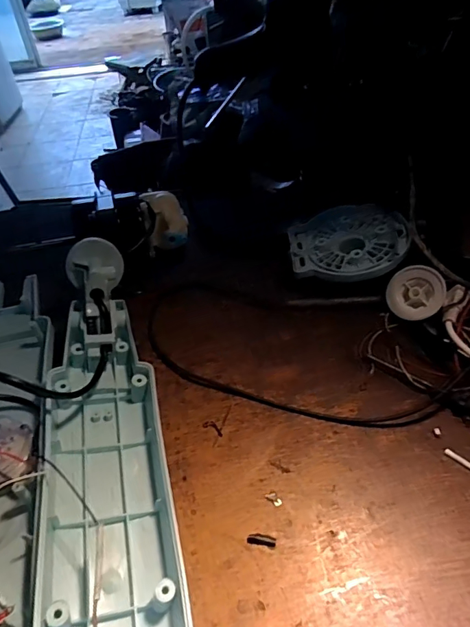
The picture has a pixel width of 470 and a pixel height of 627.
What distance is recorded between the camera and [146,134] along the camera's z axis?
262.9cm

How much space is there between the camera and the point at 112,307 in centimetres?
40.6

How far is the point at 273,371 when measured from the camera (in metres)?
0.398

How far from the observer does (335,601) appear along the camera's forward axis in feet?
0.911

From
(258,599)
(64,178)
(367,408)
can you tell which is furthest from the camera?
(64,178)

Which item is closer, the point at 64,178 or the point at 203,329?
the point at 203,329

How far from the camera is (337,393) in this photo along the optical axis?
38.3 centimetres

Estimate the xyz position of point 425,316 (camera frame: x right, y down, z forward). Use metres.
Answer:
(0.179, 0.003, 0.420)

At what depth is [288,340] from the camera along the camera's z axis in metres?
0.421

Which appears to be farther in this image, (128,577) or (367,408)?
(367,408)

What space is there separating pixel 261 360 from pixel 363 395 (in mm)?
94

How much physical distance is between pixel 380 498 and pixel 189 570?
0.142m

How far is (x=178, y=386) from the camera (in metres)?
0.390

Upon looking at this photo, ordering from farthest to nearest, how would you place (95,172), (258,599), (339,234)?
(95,172) > (339,234) > (258,599)

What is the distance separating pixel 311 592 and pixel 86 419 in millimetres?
204

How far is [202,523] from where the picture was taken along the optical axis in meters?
0.310

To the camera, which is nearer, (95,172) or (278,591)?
(278,591)

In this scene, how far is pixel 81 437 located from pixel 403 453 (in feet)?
0.814

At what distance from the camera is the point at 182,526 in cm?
30.8

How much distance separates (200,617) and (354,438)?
6.54 inches

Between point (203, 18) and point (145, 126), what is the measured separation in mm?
623

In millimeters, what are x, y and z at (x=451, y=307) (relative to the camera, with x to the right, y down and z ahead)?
(197, -6, 405)

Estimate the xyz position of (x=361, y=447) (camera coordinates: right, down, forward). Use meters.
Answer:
(0.099, 0.104, 0.348)
